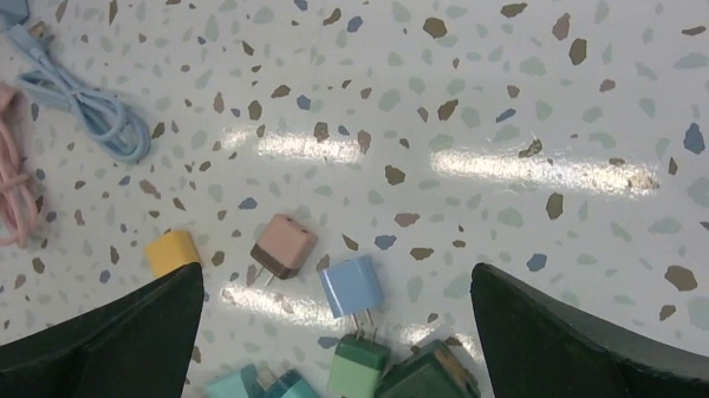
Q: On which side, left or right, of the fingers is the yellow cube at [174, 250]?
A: From what I can see, left.
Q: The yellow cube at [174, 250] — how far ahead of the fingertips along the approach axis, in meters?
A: Close to 0.17 m.
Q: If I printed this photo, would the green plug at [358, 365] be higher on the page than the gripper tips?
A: No.
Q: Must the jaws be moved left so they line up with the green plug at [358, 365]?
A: no
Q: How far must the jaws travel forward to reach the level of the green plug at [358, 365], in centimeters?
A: 7 cm ahead.
